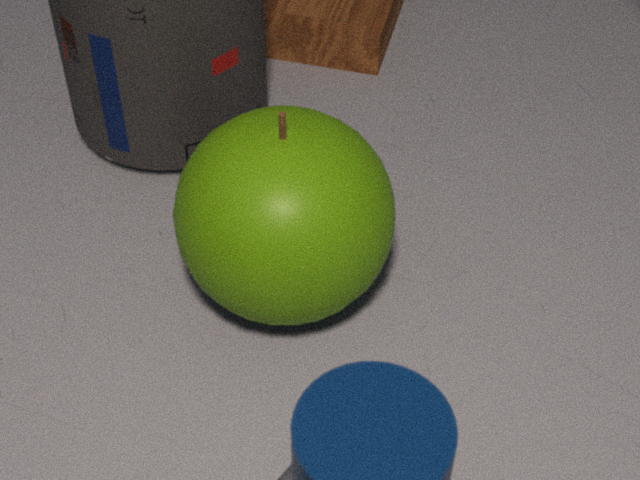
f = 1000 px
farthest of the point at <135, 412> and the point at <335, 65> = the point at <335, 65>
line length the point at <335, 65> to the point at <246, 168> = 166 millimetres
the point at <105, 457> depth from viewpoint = 332 millimetres
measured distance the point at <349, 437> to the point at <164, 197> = 255 millimetres
